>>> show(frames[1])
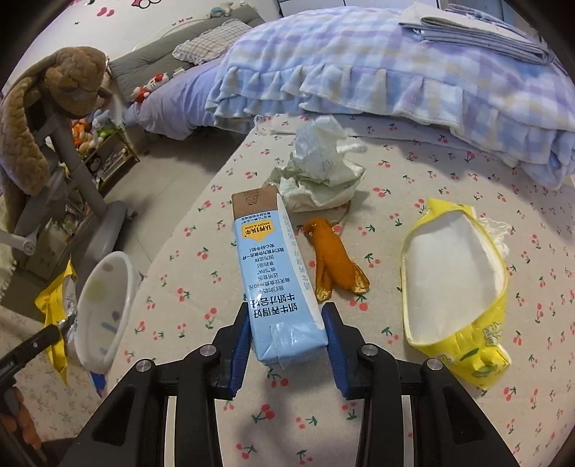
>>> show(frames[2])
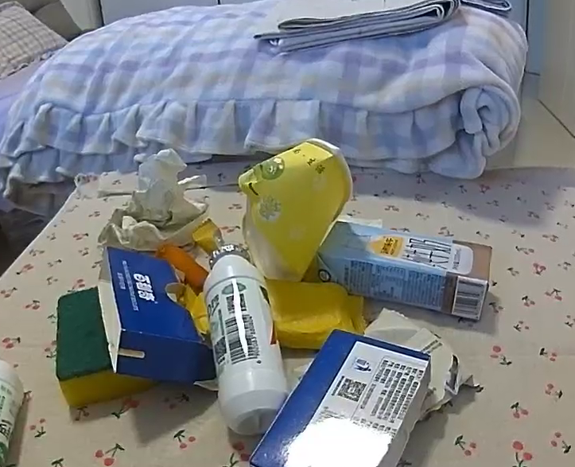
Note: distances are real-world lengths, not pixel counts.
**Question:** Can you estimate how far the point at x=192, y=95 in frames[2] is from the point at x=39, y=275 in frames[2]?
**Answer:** about 10.2 inches

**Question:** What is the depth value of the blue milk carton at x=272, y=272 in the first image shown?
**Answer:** about 4.4 inches

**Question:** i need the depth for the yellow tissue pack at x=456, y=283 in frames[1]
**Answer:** about 3.8 inches

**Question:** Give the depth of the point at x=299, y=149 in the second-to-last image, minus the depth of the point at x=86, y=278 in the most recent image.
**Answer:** -9.0 inches

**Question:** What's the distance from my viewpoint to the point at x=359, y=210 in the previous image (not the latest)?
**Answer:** about 7.6 inches

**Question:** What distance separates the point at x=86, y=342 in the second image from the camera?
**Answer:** about 10.7 inches

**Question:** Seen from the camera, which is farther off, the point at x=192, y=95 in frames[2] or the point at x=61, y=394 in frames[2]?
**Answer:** the point at x=192, y=95 in frames[2]

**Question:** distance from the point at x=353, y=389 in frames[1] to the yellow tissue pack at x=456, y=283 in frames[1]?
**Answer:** about 3.3 inches

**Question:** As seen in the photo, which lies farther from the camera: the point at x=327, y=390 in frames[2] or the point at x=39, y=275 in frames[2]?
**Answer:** the point at x=39, y=275 in frames[2]

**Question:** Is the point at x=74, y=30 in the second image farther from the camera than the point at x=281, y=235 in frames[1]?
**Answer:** yes

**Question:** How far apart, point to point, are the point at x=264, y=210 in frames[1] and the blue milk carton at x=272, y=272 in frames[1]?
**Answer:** about 1.8 inches

